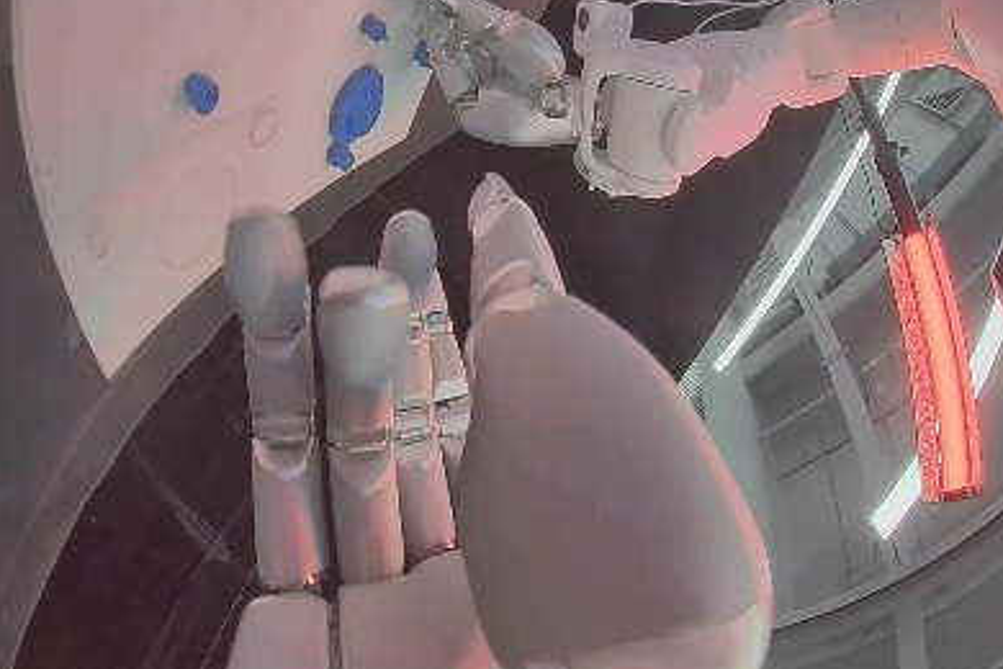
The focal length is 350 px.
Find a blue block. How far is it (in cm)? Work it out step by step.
Pixel: (361, 99)
Edge pixels: (330, 161), (376, 69)
Span in the image = sqrt((376 - 330)^2 + (161 - 69)^2) = 103 px
Physical span: about 7.6 cm
Distance from the camera = focal length * physical span / span in the image = 350 * 7.6 / 103 = 25.8 cm
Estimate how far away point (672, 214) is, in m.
1.069
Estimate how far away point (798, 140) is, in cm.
96.9
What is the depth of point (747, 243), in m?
1.101
